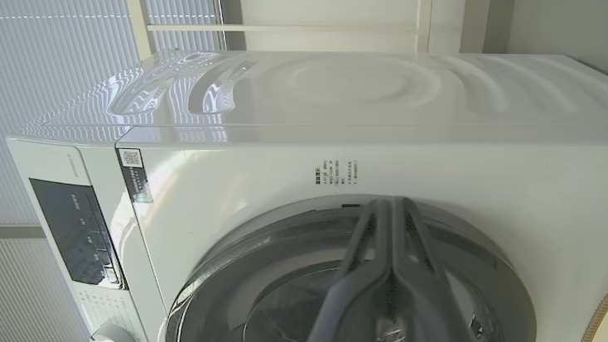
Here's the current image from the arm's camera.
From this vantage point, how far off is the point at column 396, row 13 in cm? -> Around 109.7 cm.
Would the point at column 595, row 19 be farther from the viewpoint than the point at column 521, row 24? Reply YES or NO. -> NO
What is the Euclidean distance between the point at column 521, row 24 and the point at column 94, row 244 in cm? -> Just about 97.6 cm.
